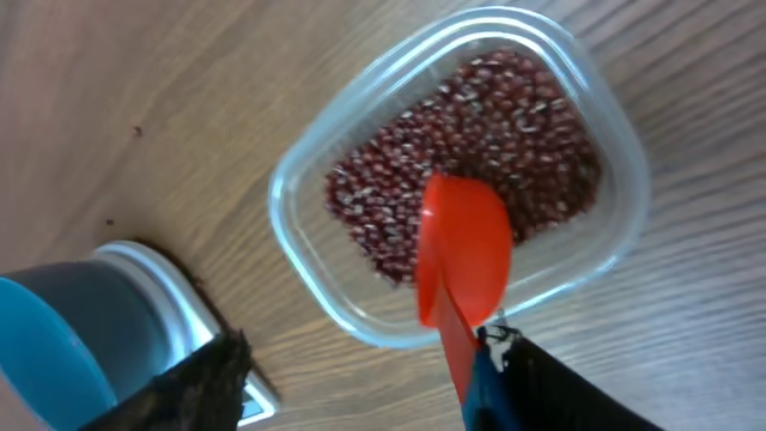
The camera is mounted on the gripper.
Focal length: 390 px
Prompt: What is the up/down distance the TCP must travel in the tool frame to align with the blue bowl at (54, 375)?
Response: 22.0 cm down

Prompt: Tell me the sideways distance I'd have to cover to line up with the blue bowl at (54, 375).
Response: 31.0 cm left

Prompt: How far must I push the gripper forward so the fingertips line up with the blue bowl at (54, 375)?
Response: 19.4 cm

